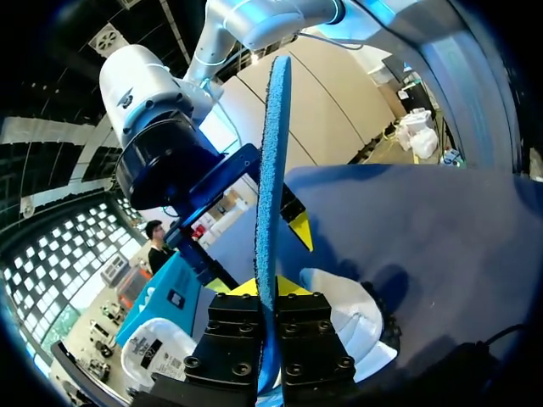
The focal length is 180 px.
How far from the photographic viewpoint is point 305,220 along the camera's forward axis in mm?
154

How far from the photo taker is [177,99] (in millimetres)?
141

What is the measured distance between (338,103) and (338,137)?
494 millimetres

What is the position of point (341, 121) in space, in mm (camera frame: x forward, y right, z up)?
(2049, 944, 1140)

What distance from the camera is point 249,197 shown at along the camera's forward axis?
2131 millimetres

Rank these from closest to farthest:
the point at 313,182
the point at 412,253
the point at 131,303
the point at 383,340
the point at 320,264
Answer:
the point at 383,340 → the point at 412,253 → the point at 320,264 → the point at 313,182 → the point at 131,303

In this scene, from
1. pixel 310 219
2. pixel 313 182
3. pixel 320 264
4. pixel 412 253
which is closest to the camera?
pixel 412 253

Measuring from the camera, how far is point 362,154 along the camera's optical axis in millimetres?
2184

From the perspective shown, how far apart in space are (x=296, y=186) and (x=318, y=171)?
0.106 meters

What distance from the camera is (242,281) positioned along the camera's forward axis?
413mm

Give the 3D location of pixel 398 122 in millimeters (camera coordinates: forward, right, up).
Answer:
(1965, 1931, 1285)

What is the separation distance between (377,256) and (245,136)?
1.992 m

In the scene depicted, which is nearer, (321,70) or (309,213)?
(309,213)

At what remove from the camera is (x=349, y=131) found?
6.902ft

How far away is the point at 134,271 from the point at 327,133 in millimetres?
3739

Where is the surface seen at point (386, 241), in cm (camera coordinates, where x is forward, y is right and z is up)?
(21.4, 16.6, -4.8)

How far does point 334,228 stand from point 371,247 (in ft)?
0.346

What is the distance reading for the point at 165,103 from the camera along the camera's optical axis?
130 millimetres

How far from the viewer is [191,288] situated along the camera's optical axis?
0.515 metres

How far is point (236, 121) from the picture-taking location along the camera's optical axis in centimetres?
187.1

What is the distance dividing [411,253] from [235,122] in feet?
6.823

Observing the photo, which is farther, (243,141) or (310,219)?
(243,141)

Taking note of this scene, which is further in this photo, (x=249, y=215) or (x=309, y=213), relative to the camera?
(x=249, y=215)
